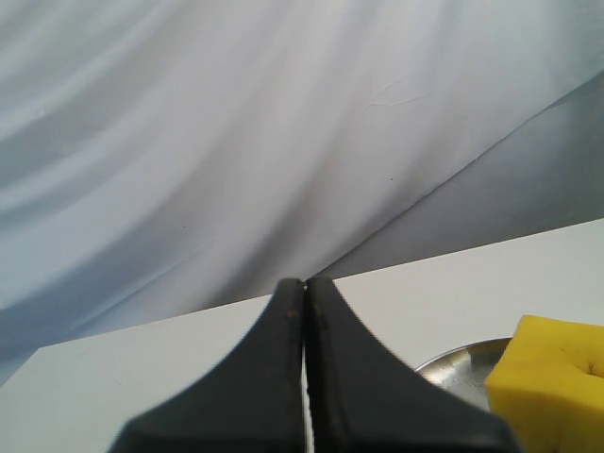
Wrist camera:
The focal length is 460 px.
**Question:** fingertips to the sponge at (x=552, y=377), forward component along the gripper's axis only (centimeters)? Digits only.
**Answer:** 6.3

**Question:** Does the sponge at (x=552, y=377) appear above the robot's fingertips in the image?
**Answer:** no

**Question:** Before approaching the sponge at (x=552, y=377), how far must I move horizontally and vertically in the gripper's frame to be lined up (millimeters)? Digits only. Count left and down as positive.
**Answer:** [-108, 69]

